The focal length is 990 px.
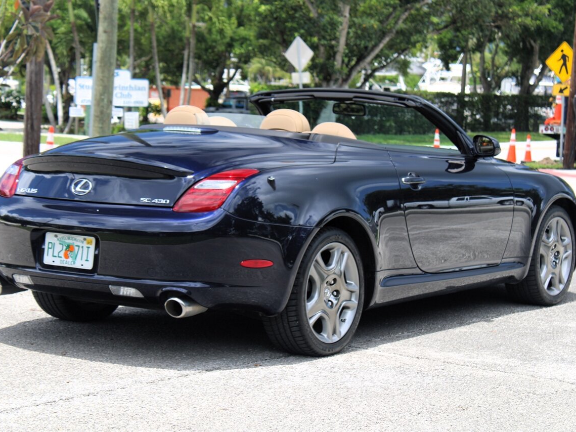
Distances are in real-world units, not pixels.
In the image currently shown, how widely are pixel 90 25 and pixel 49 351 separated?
39.4m

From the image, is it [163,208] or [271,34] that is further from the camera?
[271,34]

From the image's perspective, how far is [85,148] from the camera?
5.22 m

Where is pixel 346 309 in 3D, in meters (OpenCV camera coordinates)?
(0.31, 0.51, 5.34)

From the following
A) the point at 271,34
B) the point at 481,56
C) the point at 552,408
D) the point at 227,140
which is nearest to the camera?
the point at 552,408

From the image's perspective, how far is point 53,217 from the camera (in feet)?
16.2

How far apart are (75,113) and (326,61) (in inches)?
388

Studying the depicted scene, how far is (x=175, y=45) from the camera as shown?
5068cm

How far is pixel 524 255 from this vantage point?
22.1 feet

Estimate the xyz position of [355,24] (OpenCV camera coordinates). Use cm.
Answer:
(236, -667, 3432)

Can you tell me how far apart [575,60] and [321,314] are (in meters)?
18.1

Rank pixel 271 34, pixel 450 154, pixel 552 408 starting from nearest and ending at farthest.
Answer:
pixel 552 408, pixel 450 154, pixel 271 34

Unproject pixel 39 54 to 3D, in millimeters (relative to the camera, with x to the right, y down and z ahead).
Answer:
(-3238, -2102, 12815)

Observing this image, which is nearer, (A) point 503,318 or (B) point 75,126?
(A) point 503,318

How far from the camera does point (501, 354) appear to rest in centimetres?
544

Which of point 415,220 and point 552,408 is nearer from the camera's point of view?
point 552,408

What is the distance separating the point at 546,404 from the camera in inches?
174

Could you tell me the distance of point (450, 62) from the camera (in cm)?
5202

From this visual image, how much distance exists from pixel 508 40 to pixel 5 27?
862 inches

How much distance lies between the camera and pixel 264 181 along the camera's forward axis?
486 centimetres

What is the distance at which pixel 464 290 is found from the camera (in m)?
6.84

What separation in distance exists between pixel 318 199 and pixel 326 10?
95.2 feet

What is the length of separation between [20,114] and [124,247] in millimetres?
58486
